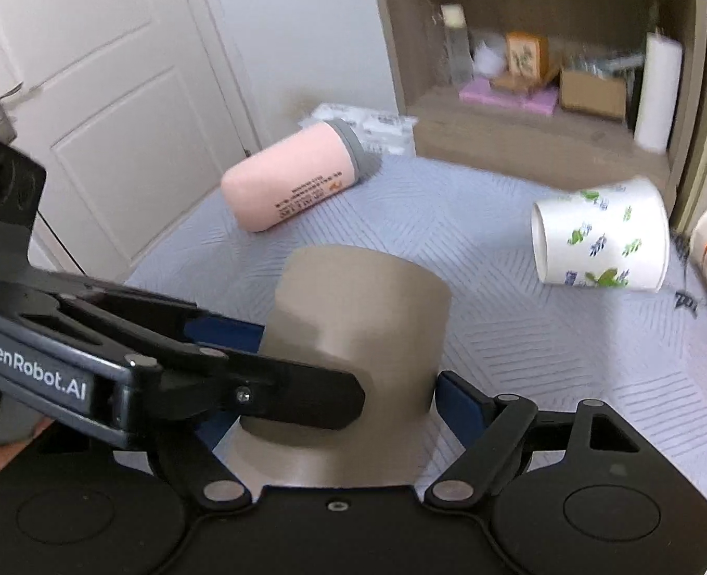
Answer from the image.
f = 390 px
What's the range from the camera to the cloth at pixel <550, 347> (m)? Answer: Approximately 0.209 m.
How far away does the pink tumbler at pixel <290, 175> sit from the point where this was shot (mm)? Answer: Approximately 295 mm.
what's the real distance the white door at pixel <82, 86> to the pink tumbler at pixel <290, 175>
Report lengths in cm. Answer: Approximately 106.2 cm.
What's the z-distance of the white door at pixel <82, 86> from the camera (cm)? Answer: Approximately 83.4 cm.
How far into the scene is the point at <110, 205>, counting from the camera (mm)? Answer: Approximately 1066 mm.
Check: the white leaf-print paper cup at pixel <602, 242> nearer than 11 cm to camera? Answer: No.
